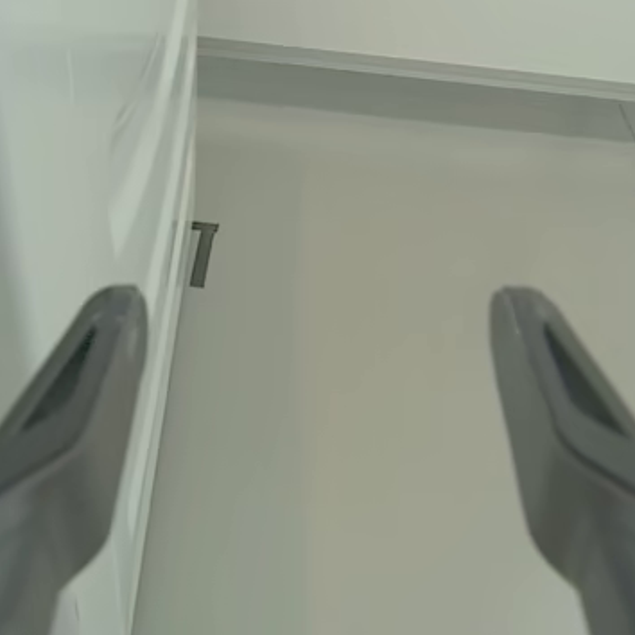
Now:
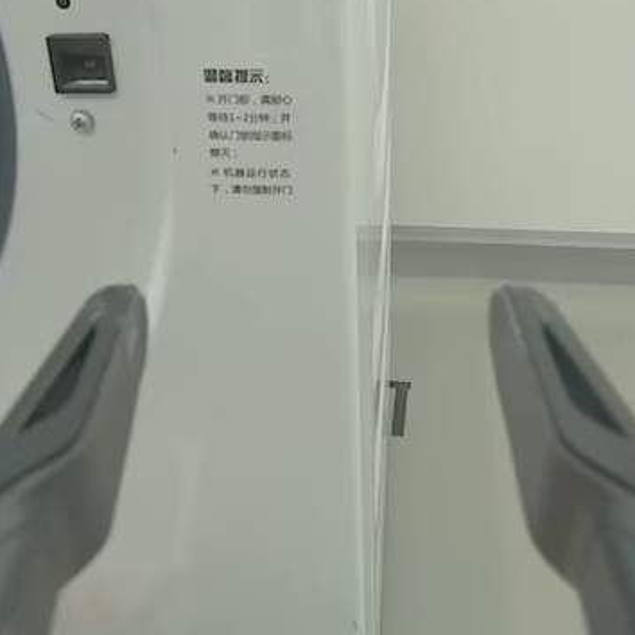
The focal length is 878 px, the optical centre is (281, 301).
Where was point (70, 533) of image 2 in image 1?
on the gripper
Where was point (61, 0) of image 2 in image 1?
out of view
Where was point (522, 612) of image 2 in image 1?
[319, 500]
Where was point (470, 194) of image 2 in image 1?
[303, 5]
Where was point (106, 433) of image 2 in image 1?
on the gripper
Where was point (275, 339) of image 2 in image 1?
out of view
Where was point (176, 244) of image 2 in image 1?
out of view
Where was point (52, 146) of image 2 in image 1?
out of view
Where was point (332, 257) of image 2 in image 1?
out of view
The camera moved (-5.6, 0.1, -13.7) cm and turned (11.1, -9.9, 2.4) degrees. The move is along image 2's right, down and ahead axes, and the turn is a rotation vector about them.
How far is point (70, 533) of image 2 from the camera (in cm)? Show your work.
In image 1: it moves with the camera, so can't triangulate
Depth by eye: about 8.5 cm
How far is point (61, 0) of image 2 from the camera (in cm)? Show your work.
In image 1: out of view, so can't triangulate
Depth by eye: about 30.9 cm
